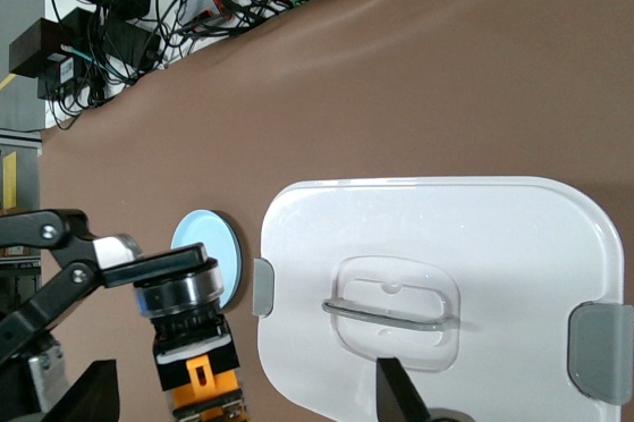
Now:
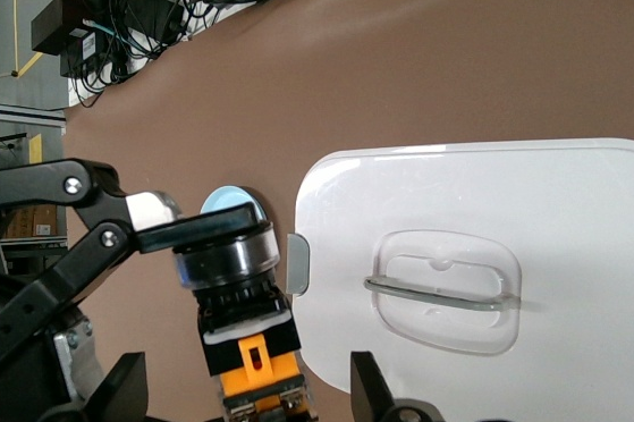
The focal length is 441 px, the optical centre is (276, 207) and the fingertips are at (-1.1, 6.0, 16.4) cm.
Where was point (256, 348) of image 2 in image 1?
[202, 366]
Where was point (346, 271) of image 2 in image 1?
[307, 294]
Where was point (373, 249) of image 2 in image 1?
[332, 273]
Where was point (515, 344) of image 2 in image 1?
[456, 361]
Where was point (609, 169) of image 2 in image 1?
[532, 204]
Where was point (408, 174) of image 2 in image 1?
[362, 204]
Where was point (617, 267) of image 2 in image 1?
[539, 291]
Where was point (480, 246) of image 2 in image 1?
[425, 271]
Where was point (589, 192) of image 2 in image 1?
[516, 224]
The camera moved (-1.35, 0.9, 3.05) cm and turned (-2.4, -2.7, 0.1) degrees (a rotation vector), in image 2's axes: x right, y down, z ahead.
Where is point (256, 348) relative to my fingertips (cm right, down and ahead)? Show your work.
Same point in image 1: (202, 366)
Lens distortion: small
Without the rotation = (202, 366) rotated by (2.4, 2.7, -0.1) degrees = (224, 345)
Shift in x = 224 - 256 = -32 px
Pixels from centre = 224 - 276 = -52 px
Depth = (focal length * move right - pixels from centre * move ahead) / shift = (441 * (-1.35) - (-52) * 3.05) / (-32) = (-595.35 - (-158.6)) / (-32) = -436.75 / (-32) = 13.6 cm
Right of the camera = (x - centre x) * depth / focal length = (256 - 276) * 13.6 / 441 = -0.6 cm
Down from the camera = (y - centre y) * depth / focal length = (348 - 207) * 13.6 / 441 = 4.3 cm
Offset = (right, down, depth) - fingertips = (-0.6, 4.3, 13.6) - (-1.1, 6.0, 16.4) = (0.5, -1.7, -2.8) cm
Between the fingers? no
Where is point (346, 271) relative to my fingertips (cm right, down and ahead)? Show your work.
Same point in image 1: (307, 294)
Lens distortion: small
Without the rotation = (307, 294) rotated by (2.4, 2.7, -0.1) degrees = (328, 275)
Shift in x = 328 - 346 = -18 px
Pixels from centre = 328 - 276 = 52 px
Depth = (focal length * move right - pixels from centre * move ahead) / shift = (441 * (-1.35) - 52 * 3.05) / (-18) = (-595.35 - 158.6) / (-18) = -753.95 / (-18) = 41.9 cm
Right of the camera = (x - centre x) * depth / focal length = (346 - 276) * 41.9 / 441 = 6.7 cm
Down from the camera = (y - centre y) * depth / focal length = (271 - 207) * 41.9 / 441 = 6.1 cm
Offset = (right, down, depth) - fingertips = (6.7, 6.1, 41.9) - (-1.1, 6.0, 16.4) = (7.8, 0.1, 25.5) cm
Between the fingers? no
